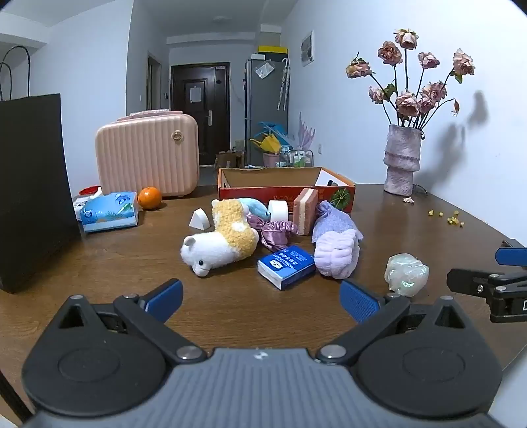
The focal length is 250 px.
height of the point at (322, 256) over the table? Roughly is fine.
4 centimeters.
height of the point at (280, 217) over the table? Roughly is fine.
4 centimeters.
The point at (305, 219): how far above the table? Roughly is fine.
4 centimeters.
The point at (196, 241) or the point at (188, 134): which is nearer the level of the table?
The point at (196, 241).
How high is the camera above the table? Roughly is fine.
22 centimeters.
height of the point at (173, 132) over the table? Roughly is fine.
19 centimeters.
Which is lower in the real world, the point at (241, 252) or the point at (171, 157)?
The point at (241, 252).
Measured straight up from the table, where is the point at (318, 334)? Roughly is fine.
0 centimeters.
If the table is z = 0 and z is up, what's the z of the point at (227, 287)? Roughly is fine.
0 centimeters.
